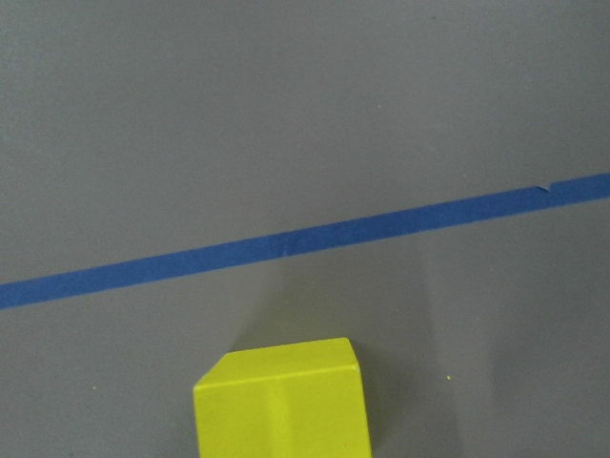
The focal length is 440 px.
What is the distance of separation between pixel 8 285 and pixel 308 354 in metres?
0.13

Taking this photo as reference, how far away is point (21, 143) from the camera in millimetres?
187

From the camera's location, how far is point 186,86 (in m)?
0.19

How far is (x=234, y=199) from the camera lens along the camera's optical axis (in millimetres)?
183

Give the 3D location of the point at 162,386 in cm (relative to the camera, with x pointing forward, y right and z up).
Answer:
(18.0, -5.8, -6.3)

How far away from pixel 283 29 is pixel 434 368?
6.04 inches

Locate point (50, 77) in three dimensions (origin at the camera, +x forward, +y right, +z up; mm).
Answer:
(188, -109, 65)

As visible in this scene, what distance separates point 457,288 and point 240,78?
12.5cm

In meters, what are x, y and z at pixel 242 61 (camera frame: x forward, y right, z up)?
(0.186, -0.026, 0.071)

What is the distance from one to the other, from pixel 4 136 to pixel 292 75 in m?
0.12

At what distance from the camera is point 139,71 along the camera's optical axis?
0.19 metres

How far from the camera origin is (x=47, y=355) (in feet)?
0.60

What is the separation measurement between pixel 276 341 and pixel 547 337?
109mm

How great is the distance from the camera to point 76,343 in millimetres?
182

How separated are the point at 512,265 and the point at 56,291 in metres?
0.19

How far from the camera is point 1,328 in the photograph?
18.3 cm

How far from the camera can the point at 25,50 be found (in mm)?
189

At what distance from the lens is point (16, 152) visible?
7.34 inches
